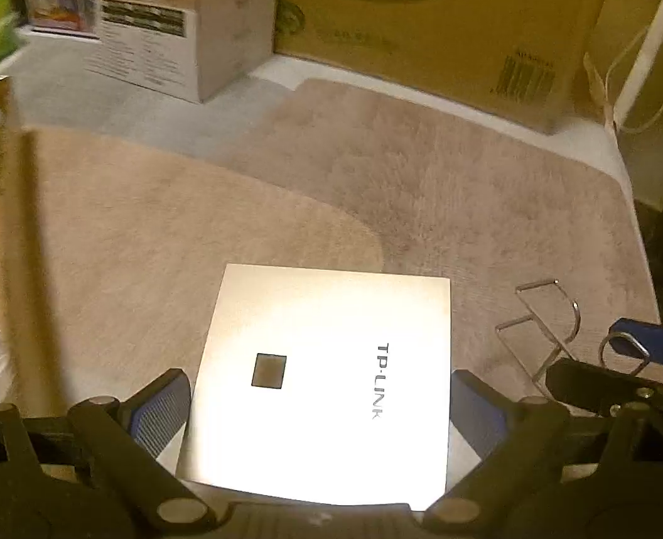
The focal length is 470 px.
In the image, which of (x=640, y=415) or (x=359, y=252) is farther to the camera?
(x=359, y=252)

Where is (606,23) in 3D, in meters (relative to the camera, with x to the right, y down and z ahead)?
(0.561, -0.494, 0.734)

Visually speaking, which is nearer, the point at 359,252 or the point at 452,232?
the point at 359,252

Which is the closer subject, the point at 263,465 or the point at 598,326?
the point at 263,465

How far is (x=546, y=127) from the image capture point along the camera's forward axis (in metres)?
0.448

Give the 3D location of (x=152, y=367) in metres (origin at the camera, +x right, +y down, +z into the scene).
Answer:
(-0.096, 0.053, 0.235)

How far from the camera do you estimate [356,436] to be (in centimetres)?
13.6

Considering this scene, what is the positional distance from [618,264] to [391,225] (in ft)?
0.656

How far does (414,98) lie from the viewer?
45.6cm

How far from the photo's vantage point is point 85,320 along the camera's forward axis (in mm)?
244

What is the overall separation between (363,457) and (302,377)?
0.033 metres

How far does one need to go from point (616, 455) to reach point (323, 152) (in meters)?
0.336

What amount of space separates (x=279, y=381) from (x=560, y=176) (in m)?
0.369

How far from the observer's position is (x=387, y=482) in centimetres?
12.8

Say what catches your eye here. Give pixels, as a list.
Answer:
- open shallow cardboard box (19, 242)
- wire holder (540, 330)

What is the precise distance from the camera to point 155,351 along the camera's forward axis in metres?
0.241

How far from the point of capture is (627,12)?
0.690 m

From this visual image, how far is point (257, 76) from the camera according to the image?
17.51 inches
